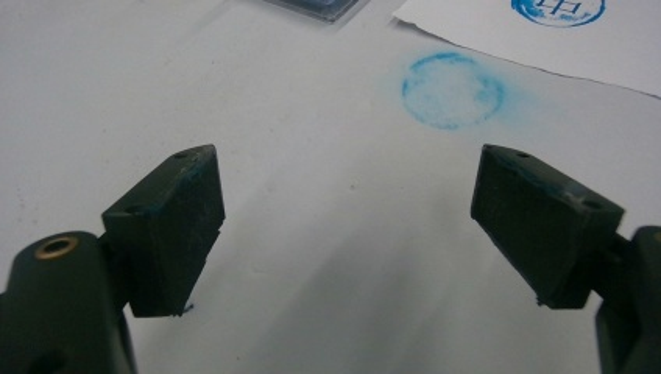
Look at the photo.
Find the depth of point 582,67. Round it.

I'd estimate 15 cm.

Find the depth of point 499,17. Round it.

I'd estimate 18 cm.

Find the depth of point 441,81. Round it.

I'd estimate 16 cm.

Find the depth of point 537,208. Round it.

I'd estimate 8 cm.

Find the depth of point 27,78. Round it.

I'd estimate 23 cm.

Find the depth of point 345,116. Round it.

I'd estimate 16 cm.

